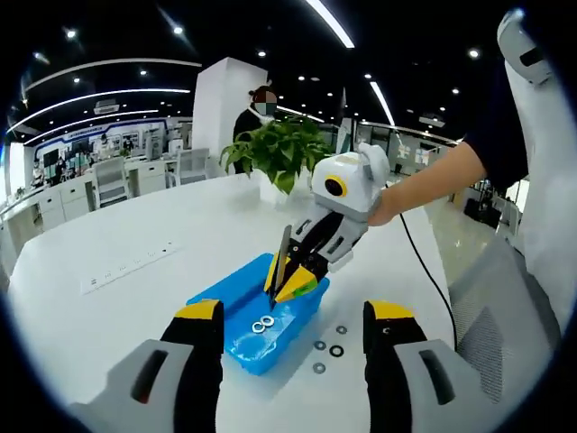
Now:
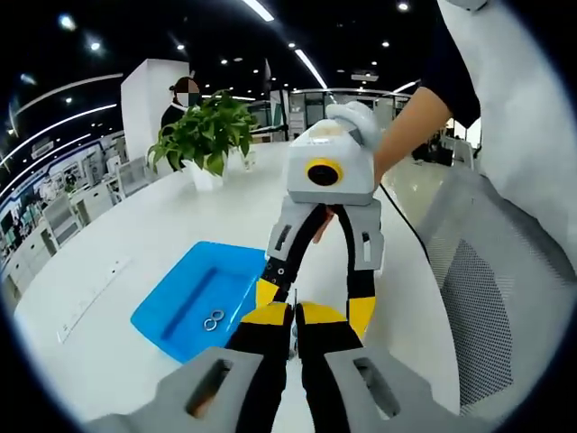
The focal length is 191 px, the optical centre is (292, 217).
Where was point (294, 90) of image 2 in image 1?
[362, 121]
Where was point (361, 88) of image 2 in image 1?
[426, 132]
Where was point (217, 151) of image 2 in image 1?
[291, 170]
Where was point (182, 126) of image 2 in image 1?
[262, 138]
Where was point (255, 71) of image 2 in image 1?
[329, 94]
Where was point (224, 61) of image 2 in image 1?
[301, 78]
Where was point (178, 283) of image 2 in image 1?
[238, 284]
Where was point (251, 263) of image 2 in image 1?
hidden
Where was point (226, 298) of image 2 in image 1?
[278, 308]
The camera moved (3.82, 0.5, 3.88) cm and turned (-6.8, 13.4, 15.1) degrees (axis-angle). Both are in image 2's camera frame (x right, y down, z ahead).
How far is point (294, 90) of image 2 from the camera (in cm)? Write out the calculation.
Match in image 1: (362, 121)
Lens distortion: too large to triangulate
Depth by eye ~ 483.3 cm
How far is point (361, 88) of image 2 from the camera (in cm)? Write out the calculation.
Match in image 1: (426, 132)
Lens distortion: too large to triangulate
Depth by eye ~ 455.4 cm
